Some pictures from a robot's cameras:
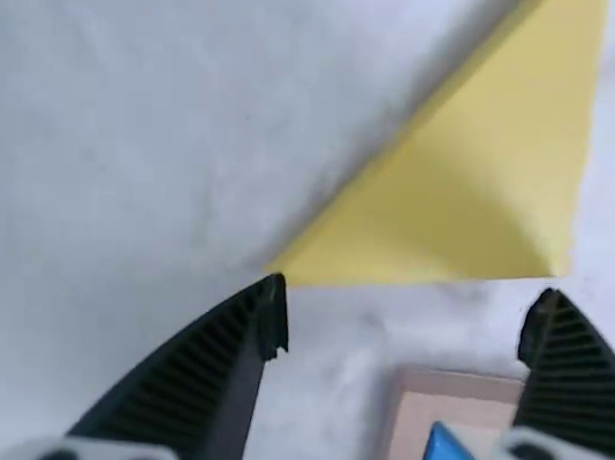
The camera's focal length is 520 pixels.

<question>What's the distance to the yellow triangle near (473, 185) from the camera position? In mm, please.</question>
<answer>143mm</answer>
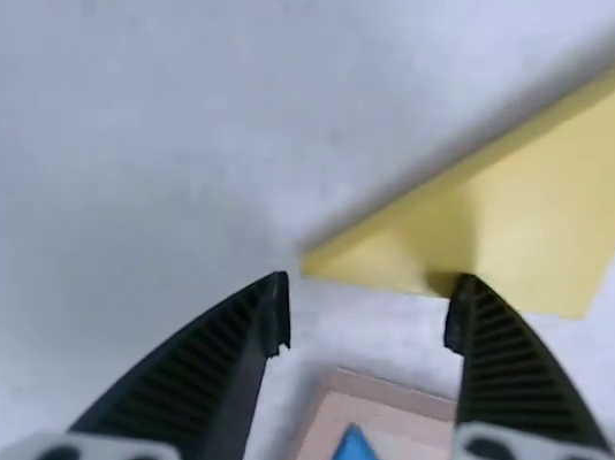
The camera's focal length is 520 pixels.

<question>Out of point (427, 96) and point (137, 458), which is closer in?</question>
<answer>point (137, 458)</answer>
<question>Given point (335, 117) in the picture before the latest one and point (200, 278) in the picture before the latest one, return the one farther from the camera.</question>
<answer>point (200, 278) in the picture before the latest one</answer>
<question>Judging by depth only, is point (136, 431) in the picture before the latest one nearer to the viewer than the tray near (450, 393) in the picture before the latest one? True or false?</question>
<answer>true</answer>
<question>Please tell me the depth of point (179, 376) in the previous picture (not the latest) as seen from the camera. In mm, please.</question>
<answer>95mm</answer>
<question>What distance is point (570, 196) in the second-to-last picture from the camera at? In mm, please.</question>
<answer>143mm</answer>
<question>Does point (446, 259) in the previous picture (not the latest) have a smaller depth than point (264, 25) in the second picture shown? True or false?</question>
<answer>false</answer>
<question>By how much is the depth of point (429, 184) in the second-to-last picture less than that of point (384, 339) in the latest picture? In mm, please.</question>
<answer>25mm</answer>
